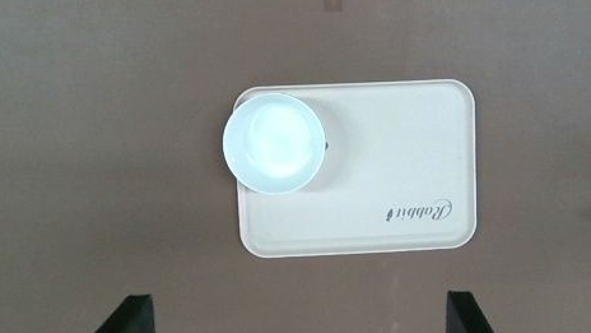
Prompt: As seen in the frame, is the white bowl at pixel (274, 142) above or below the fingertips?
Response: above

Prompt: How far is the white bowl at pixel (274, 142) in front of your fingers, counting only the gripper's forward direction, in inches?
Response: around 17.5 inches

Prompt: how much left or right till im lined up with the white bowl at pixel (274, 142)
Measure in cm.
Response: 6.3 centimeters to the left

